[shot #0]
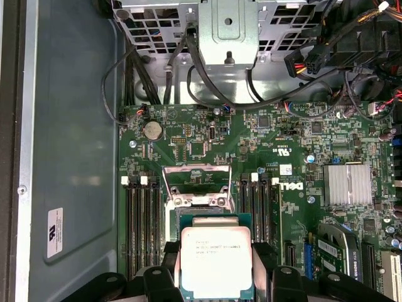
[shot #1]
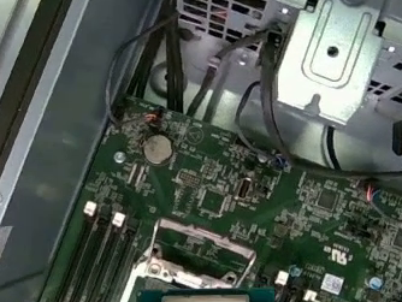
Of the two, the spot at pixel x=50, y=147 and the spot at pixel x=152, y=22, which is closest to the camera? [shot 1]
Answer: The spot at pixel x=50, y=147
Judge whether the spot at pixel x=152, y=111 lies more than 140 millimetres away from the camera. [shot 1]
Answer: Yes
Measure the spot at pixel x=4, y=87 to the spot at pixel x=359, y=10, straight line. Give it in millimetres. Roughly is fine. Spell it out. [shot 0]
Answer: Two hundred fifty-four millimetres
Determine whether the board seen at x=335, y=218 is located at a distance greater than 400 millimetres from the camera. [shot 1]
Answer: No
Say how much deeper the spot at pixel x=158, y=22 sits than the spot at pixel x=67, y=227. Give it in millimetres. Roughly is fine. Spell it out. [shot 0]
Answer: Fifty-one millimetres
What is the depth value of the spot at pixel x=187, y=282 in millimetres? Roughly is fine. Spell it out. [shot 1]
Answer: Three hundred seventeen millimetres
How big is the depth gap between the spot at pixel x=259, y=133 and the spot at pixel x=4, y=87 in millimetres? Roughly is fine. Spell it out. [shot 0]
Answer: One hundred forty-four millimetres
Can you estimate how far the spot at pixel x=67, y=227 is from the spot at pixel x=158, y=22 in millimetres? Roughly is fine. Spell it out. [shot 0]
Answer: One hundred ninety-two millimetres
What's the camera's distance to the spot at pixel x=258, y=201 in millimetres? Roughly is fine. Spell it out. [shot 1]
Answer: Three hundred thirty-two millimetres
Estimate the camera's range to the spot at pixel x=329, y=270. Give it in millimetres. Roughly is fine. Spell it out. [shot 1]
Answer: Three hundred twenty-eight millimetres
